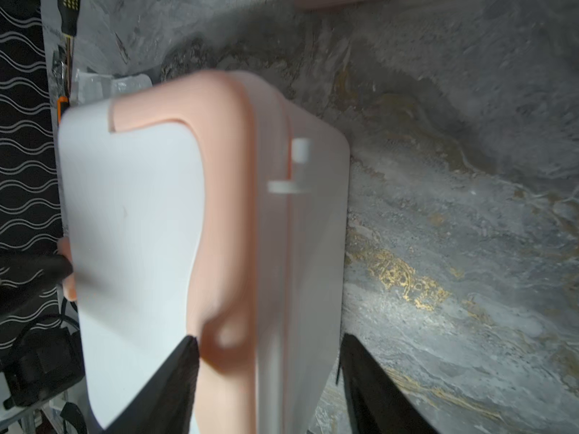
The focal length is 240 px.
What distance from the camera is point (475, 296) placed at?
188 millimetres

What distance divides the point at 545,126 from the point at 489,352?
146mm

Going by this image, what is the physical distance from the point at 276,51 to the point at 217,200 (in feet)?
0.655

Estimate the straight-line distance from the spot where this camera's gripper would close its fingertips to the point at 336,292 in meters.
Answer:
0.126

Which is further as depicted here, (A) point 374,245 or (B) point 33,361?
(B) point 33,361

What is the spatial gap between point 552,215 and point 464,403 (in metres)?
0.144

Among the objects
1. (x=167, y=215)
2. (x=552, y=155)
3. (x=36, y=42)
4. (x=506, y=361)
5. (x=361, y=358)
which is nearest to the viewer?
(x=361, y=358)

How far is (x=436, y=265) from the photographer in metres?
0.197

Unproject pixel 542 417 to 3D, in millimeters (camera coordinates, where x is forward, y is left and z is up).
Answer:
(182, -171, -127)

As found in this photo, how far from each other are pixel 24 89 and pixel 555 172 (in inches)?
32.77

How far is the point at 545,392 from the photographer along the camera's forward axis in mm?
180

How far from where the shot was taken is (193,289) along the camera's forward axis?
0.100m

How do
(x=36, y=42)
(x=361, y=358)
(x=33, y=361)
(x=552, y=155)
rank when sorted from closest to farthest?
(x=361, y=358) < (x=552, y=155) < (x=33, y=361) < (x=36, y=42)

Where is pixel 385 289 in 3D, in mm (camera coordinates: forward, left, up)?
(215, -81, -57)

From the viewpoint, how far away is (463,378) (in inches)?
7.87

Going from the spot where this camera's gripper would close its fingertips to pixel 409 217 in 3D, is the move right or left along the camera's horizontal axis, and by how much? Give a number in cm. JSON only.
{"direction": "right", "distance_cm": 10.0}

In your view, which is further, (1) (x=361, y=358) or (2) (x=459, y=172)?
(2) (x=459, y=172)

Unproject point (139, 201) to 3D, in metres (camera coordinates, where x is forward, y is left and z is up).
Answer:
(0.113, 0.073, 0.007)

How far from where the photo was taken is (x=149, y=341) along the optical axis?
12.9cm

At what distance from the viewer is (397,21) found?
0.610 ft

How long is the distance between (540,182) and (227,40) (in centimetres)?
28.7

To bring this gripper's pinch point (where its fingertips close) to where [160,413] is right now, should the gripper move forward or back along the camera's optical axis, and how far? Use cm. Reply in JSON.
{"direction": "back", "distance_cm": 3.3}

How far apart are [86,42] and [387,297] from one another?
0.553 m

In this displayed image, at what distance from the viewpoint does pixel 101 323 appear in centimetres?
15.8

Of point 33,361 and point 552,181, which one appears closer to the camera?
point 552,181

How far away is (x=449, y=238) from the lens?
190mm

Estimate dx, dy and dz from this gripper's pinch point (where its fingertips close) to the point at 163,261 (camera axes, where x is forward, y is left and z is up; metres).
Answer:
(0.016, 0.054, 0.029)
